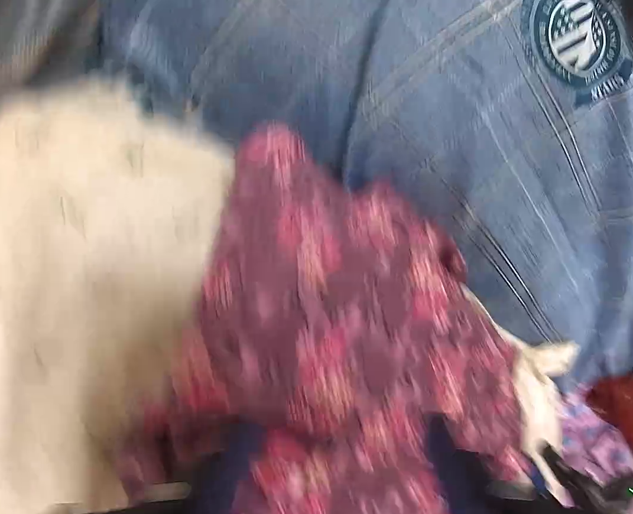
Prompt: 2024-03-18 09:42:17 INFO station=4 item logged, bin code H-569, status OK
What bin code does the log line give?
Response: The log line gives the bin code H-569.

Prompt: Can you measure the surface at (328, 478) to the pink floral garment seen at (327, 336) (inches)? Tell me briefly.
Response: It's about 3.0 in.

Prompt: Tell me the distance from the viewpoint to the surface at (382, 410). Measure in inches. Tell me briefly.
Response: I'd estimate 7.1 in.

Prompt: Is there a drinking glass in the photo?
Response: No, there isn't.

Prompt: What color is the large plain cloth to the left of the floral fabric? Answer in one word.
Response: Cream

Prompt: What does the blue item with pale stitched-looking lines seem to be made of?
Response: It seems to be made of denim or a similar fabric.

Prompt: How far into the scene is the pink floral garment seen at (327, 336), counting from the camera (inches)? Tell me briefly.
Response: Depth: 7.8 in.

